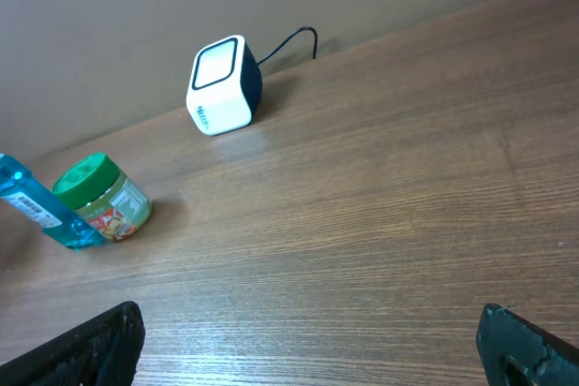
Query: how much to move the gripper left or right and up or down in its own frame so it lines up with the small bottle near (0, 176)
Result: Shift 32.3 centimeters to the left and 6.2 centimeters down.
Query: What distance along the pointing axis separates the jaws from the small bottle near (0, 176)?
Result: 25.7 centimeters forward.
